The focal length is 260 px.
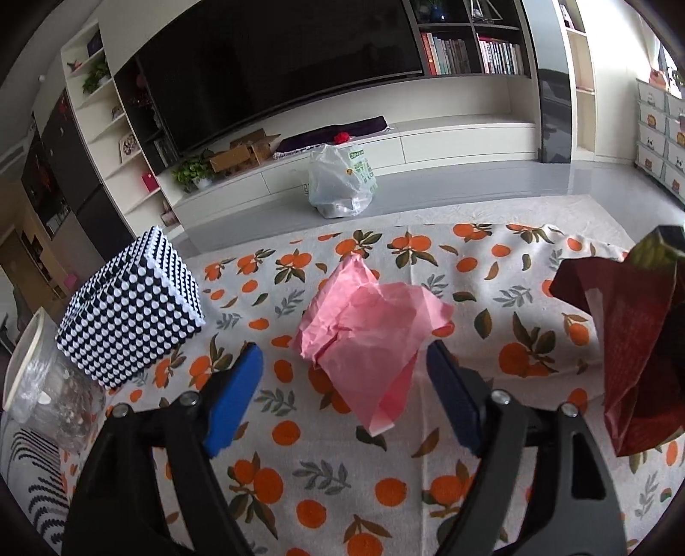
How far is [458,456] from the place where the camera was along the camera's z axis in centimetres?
11.7

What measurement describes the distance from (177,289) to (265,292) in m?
0.099

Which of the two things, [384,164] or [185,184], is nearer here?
[384,164]

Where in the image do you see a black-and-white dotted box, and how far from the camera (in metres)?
[133, 308], 0.206 metres

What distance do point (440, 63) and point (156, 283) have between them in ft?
5.527

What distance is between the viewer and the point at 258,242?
1274 mm

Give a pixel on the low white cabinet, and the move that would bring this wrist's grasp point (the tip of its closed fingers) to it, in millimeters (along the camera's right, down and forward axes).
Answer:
(450,137), offset (604, -837, 1129)

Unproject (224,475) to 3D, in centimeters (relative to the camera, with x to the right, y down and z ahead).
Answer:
(-8.7, 14.4, 13.7)

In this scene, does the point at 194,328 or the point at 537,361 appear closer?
the point at 537,361

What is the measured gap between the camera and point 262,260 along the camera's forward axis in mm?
326

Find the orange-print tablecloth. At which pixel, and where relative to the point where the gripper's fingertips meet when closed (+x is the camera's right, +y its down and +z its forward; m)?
(492, 265), offset (0.135, -0.046, 0.081)

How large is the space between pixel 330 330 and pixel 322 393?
0.047 metres

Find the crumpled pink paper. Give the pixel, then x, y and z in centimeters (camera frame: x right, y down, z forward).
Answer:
(368,325), at (1.5, 3.0, 16.1)

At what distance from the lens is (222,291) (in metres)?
0.302

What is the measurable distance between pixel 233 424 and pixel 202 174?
1999mm

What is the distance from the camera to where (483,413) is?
0.211ft

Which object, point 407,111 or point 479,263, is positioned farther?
point 407,111

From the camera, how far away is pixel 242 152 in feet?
4.771

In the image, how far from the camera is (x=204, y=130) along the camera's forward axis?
1347 millimetres

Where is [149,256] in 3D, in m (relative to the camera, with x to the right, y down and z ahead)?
(-0.188, -0.020, 0.202)

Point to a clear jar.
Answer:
[47, 385]

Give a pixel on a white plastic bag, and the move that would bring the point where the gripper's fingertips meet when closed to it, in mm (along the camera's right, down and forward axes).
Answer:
(341, 182), offset (-15, -474, 1022)

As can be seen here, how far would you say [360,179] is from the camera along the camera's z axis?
1152mm
